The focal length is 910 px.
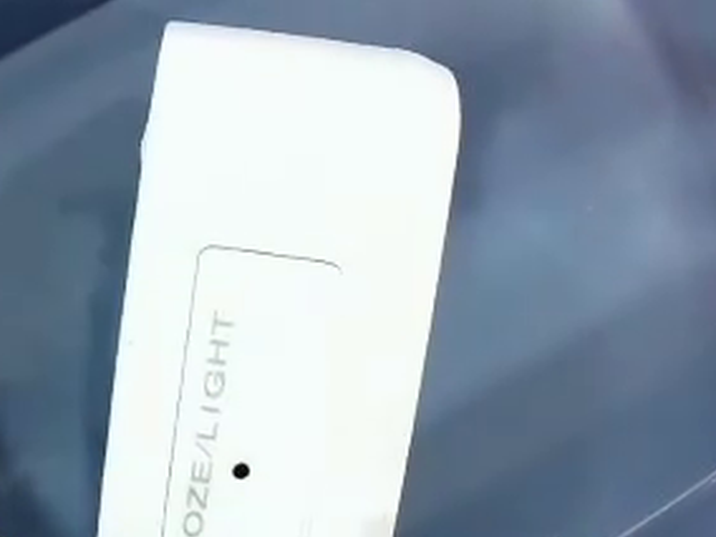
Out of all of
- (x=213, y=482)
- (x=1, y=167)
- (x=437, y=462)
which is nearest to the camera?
(x=213, y=482)

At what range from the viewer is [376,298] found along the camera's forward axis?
0.138 m

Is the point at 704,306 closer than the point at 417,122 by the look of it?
No

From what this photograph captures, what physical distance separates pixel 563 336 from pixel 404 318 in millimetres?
100

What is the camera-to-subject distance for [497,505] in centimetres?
22.8

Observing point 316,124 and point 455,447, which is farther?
point 455,447

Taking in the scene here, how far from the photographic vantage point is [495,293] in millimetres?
224

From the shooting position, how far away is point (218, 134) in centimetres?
13.1

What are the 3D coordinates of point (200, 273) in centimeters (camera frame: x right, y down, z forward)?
(-2.3, 0.1, 13.2)

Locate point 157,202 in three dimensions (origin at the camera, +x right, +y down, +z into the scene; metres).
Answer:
(-0.029, -0.010, 0.130)

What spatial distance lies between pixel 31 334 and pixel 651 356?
0.515 ft

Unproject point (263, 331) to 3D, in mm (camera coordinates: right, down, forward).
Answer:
(-14, 9, 134)

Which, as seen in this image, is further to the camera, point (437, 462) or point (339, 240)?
point (437, 462)

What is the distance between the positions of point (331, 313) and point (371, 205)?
1.7cm

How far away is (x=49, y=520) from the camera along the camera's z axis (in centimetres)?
20.2

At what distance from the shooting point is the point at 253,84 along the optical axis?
0.132m

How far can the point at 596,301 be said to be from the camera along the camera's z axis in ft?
0.755

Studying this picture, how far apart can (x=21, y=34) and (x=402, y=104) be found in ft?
0.312

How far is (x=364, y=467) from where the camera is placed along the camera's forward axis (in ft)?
0.457

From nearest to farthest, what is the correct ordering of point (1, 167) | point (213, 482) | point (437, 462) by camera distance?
point (213, 482), point (1, 167), point (437, 462)

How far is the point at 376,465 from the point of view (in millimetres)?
140

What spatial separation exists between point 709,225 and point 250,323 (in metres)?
0.152

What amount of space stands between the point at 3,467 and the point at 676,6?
20.7cm
